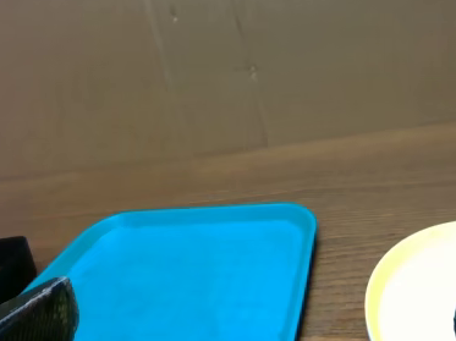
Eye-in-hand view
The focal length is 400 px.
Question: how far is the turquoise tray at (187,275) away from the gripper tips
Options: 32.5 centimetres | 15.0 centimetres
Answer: 32.5 centimetres

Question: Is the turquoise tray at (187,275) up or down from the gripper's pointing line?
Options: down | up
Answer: down

